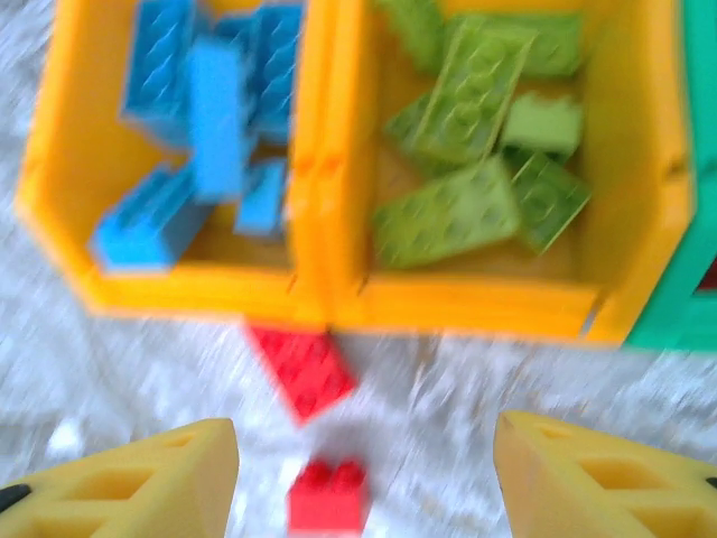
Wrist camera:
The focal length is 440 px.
Query: the depth at the small red brick seen at 325,494? Roughly is fine. Spell it out.
Result: Eighteen centimetres.
Query: Say whether the small red brick seen at 325,494 is left of the gripper.
Result: Yes.
Query: The small red brick seen at 325,494 relative to the end effector axis, up/down, as seen from the wrist camera? Roughly is fine. Spell it out.
Result: Down by nine centimetres.
